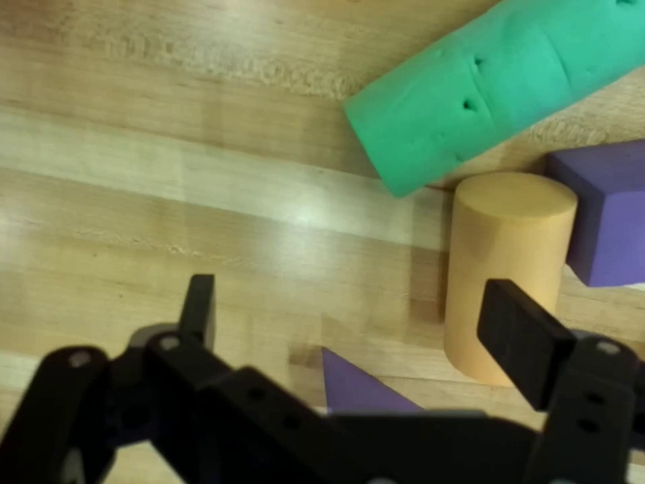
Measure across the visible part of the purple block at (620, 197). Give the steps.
Real span ≈ 5.0 cm
Edges: (615, 144), (629, 284)
Span in the image = √((629 - 615)² + (284 - 144)²) = 141 px
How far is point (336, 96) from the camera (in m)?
0.18
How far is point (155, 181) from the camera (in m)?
0.20
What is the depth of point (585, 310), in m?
0.22
